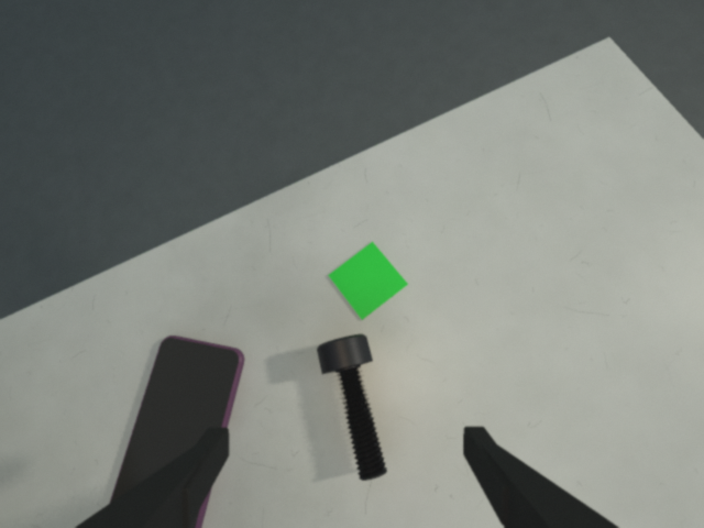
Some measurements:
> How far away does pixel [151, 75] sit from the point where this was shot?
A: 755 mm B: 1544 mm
B
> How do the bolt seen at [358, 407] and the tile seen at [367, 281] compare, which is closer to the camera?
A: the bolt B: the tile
A
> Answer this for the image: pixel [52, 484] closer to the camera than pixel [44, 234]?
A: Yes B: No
A
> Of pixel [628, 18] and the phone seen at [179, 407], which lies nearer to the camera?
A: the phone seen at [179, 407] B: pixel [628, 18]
A
